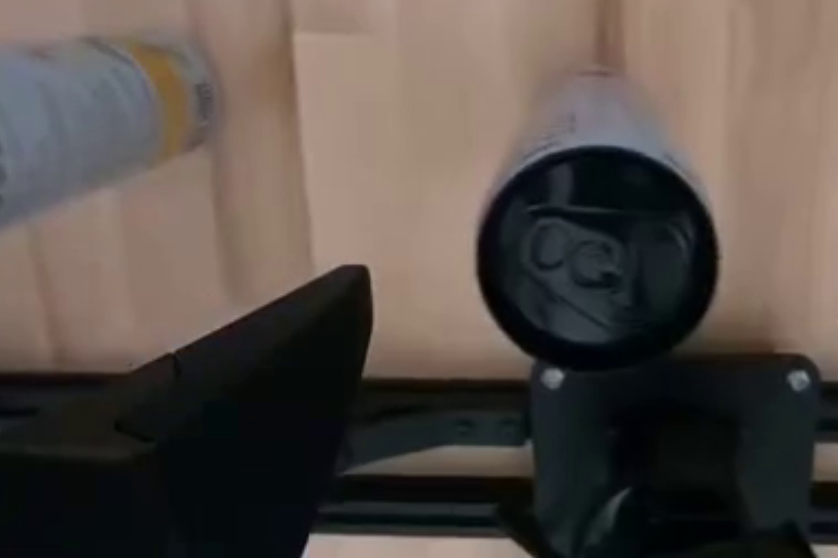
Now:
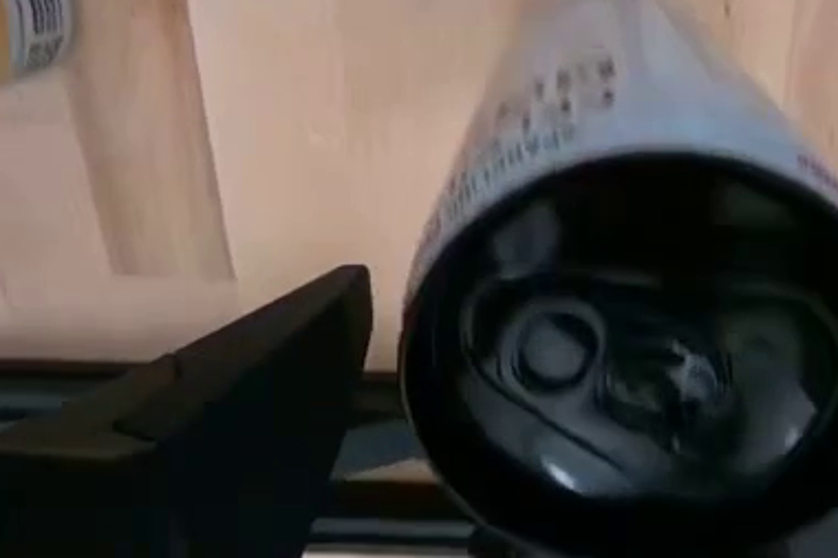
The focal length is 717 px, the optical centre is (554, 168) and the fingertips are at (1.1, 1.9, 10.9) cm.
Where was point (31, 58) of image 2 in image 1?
[195, 138]
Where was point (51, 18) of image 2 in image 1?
[209, 111]
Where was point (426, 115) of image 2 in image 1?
[465, 175]
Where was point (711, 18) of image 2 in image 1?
[667, 102]
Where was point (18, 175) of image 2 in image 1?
[166, 228]
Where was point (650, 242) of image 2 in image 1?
[593, 193]
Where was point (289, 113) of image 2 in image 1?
[367, 178]
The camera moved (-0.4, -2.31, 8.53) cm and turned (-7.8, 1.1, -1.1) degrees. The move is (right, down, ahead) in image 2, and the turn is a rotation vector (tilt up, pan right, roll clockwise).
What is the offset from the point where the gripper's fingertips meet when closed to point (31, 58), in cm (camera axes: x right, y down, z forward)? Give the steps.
Same point in image 1: (195, 138)
Lens distortion: small
With the camera's turn undone = (195, 138) rotated by (7.8, -1.1, 1.1) degrees = (173, 31)
Parallax in x = 173 − 31 = 142 px
Pixels from centre = 173 − 554 = -381 px
Depth = (focal length × move right − pixels from centre × move ahead) / parallax = (717 × (-0.4) − (-381) × 8.53) / 142 = (-286.8 − (-3249.93)) / 142 = 2963.13 / 142 = 20.9 cm
Right of the camera ≈ -15.5 cm
Down from the camera ≈ -3.2 cm
From the fingertips = (right, down, depth) − fingertips = (-15.5, -3.2, 20.9) − (1.1, 1.9, 10.9) = (-16.6, -5.1, 10.0) cm
Would closing now pinch that exact spot? no
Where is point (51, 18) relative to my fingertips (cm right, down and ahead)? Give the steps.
Same point in image 1: (209, 111)
Lens distortion: small
With the camera's turn undone = (209, 111) rotated by (7.8, -1.1, 1.1) degrees = (186, 3)
Parallax in x = 186 − 51 = 135 px
Pixels from centre = 186 − 554 = -368 px
Depth = (focal length × move right − pixels from centre × move ahead) / parallax = (717 × (-0.4) − (-368) × 8.53) / 135 = (-286.8 − (-3139.04)) / 135 = 2852.24 / 135 = 21.1 cm
Right of the camera ≈ -15.0 cm
Down from the camera ≈ -4.5 cm
From the fingertips = (right, down, depth) − fingertips = (-15.0, -4.5, 21.1) − (1.1, 1.9, 10.9) = (-16.1, -6.4, 10.2) cm
Would closing now pinch that exact spot? no
